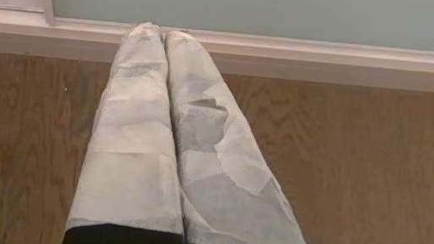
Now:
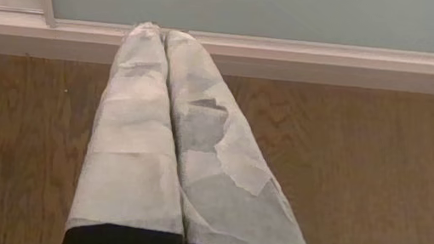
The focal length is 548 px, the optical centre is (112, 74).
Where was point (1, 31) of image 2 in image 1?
[0, 29]
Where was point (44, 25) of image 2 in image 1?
[44, 23]
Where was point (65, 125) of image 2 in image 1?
[65, 124]
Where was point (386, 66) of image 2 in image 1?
[387, 65]
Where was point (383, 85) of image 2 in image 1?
[384, 83]
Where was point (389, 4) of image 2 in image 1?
[390, 2]
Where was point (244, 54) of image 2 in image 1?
[246, 53]
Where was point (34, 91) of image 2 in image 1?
[34, 90]
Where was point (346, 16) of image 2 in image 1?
[347, 14]
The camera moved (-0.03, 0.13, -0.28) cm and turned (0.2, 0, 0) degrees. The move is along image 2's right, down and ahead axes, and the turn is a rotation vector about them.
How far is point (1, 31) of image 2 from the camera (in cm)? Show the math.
Same point in image 1: (0, 29)
Lens distortion: small
With the camera's turn undone = (0, 29) rotated by (-0.2, 0, 0) degrees = (0, 31)
Disparity in x = 0 - 1 = -1 px, too small to triangulate
Depth by eye: about 77.1 cm
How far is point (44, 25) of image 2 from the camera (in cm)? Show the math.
Same point in image 1: (44, 23)
Lens distortion: small
With the camera's turn undone = (44, 23) rotated by (-0.2, 0, 0) degrees = (44, 25)
Disparity in x = 44 - 44 = 0 px, too small to triangulate
Depth by eye: about 76.3 cm
